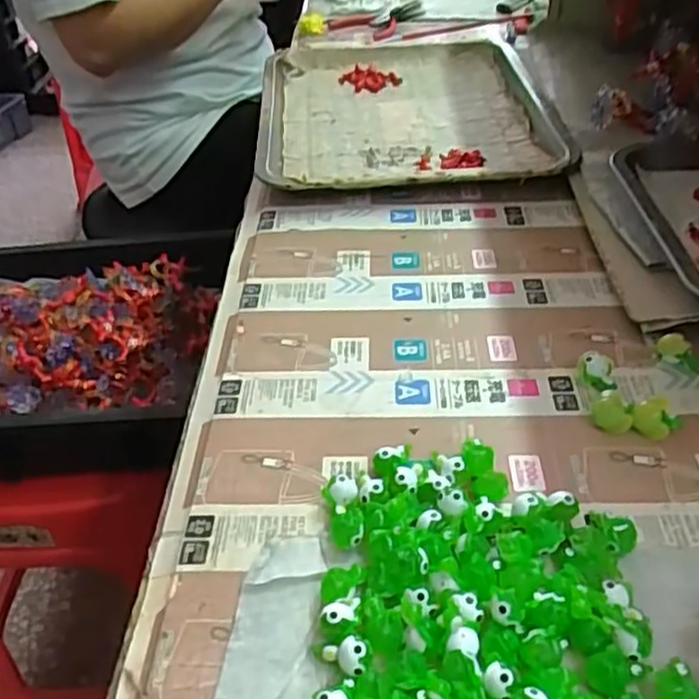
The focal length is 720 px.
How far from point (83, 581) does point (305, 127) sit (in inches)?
35.93

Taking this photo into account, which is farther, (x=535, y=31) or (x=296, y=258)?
(x=535, y=31)

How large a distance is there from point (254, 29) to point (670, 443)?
0.924 meters

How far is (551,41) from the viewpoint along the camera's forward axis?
0.791 metres

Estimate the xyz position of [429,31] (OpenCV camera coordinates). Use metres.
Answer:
(0.095, -0.376, 0.849)

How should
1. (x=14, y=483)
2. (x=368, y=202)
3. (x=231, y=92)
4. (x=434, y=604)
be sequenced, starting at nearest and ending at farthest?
(x=434, y=604)
(x=368, y=202)
(x=14, y=483)
(x=231, y=92)

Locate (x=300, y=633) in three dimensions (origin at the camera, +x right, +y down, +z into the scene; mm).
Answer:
(-21, 120, 302)

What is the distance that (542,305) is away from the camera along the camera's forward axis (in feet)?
1.532

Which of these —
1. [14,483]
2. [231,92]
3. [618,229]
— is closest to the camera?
[618,229]

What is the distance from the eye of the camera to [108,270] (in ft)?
2.822

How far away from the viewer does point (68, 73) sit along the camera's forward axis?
3.247ft

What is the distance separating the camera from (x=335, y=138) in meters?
0.645

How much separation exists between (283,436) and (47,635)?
3.164 feet

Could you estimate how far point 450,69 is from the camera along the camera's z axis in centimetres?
75.5

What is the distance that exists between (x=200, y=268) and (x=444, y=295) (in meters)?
0.504

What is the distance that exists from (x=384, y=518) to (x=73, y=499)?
1.576ft

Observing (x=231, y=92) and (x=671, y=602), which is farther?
(x=231, y=92)

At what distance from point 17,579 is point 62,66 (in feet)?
2.774

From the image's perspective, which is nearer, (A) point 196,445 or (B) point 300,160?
(A) point 196,445

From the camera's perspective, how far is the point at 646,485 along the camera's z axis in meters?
0.354

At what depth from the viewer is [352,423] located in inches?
15.55

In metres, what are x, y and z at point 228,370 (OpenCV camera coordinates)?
(-0.073, 0.013, 0.433)

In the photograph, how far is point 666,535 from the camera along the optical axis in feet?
1.084
